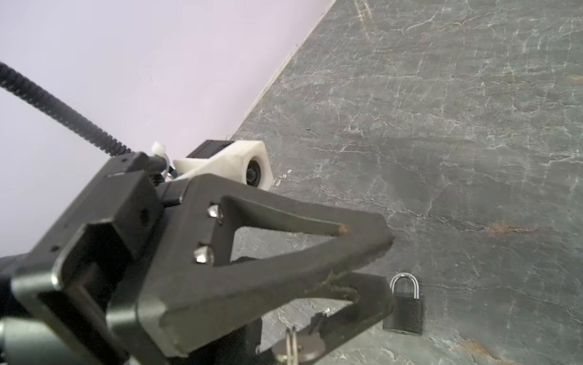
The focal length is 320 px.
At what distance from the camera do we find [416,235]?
0.316 metres

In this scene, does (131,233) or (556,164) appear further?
(556,164)

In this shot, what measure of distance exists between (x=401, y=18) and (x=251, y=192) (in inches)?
18.64

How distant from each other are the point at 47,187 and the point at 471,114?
55.2cm

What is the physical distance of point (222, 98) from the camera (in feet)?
1.892

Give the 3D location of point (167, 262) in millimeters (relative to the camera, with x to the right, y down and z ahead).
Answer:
(-37, 22, 94)

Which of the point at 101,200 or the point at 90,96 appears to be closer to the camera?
the point at 101,200

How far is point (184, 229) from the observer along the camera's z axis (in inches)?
4.24

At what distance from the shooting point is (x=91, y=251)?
89mm

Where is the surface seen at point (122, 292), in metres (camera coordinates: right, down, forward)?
(-0.046, 0.028, 0.086)

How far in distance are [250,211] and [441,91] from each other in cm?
35.0

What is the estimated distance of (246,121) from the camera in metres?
0.561

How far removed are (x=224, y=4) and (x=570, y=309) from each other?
571 mm

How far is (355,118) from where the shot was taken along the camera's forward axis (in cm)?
43.9

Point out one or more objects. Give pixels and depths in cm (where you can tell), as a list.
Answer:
- desk (523, 127): 32.0 cm
- key (302, 349)
- closed padlock (404, 304)

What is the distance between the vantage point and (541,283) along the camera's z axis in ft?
0.812

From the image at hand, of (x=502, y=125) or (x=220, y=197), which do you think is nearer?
(x=220, y=197)

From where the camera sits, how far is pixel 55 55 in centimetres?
42.0
